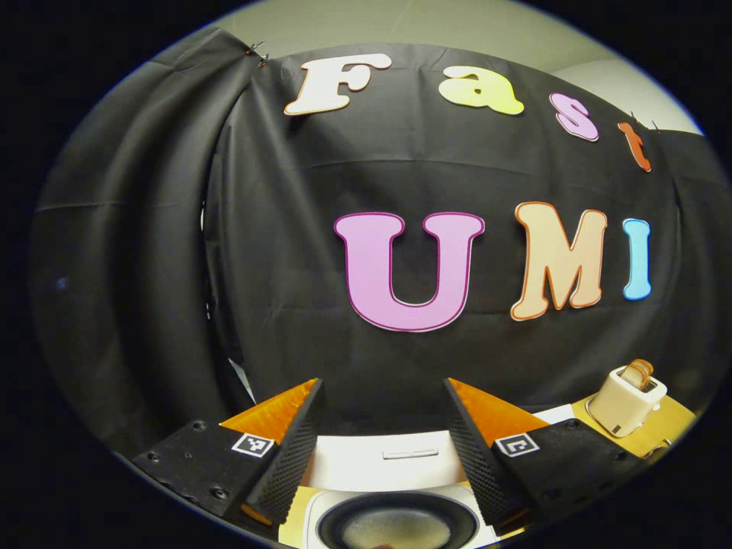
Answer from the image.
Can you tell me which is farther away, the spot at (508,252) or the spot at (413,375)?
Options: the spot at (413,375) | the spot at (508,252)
the spot at (413,375)
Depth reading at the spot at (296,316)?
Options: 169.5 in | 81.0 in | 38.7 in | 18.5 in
18.5 in
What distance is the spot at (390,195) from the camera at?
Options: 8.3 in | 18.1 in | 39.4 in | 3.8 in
18.1 in
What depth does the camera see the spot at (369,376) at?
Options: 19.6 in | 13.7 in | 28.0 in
19.6 in
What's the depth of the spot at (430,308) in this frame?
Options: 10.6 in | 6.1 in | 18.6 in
18.6 in
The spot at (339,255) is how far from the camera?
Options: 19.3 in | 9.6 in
19.3 in
